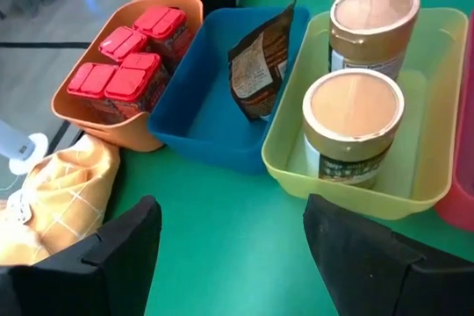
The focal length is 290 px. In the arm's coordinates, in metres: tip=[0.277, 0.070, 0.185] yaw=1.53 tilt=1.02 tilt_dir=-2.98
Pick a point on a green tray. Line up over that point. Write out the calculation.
Green tray: at (440, 105)
Where the gripper would land: (279, 298)
Gap right in the picture ≈ 0.159 m
Gap up in the picture ≈ 0.129 m
Picture right, in the arm's axes = (cos(yaw), sin(yaw)) = (cos(1.53), sin(1.53)) = (0.041, 0.999)
Picture up, in the arm's axes = (-sin(yaw), cos(yaw)) = (-0.999, 0.041)
Move = gap right × picture right + gap up × picture up = 0.159 × (0.041, 0.999) + 0.129 × (-0.999, 0.041) = (-0.122, 0.164) m
Target = tip + move = (0.277, 0.070) + (-0.122, 0.164) = (0.155, 0.234) m
Distance to move = √((-0.122)² + 0.164²) = 0.204 m
Lined up already (within 0.02 m)? 0.204 ≥ 0.02, so no
